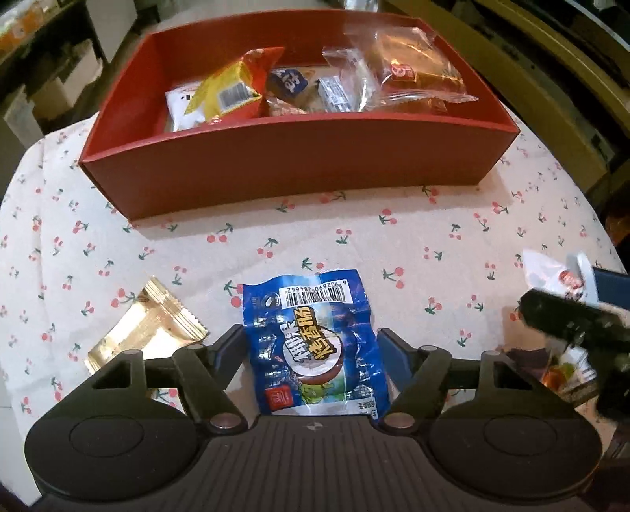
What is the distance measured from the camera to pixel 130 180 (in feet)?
0.485

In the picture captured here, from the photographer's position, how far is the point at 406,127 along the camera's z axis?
14.8cm

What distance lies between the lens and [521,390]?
2.40 inches

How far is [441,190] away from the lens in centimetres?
20.9

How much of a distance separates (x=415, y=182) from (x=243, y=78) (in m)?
0.140

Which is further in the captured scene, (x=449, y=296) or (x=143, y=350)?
(x=449, y=296)

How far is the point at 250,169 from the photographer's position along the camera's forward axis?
166 millimetres

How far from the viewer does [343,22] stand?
21.9 cm

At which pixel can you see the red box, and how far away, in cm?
[291,157], 16.2 cm

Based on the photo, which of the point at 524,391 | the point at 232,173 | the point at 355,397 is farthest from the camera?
the point at 232,173

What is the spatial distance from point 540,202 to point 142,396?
321 millimetres

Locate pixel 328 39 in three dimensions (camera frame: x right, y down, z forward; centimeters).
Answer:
(1.6, -23.3, 23.8)

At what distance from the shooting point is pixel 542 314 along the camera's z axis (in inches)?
3.86

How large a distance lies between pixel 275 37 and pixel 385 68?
0.505 feet

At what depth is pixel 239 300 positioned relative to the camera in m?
0.170

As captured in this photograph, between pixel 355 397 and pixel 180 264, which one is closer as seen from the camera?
pixel 355 397

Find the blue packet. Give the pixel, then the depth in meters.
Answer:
(315,347), 0.145 meters

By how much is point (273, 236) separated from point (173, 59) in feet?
0.753

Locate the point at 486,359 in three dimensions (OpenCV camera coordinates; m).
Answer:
(0.058, 0.031, 0.083)
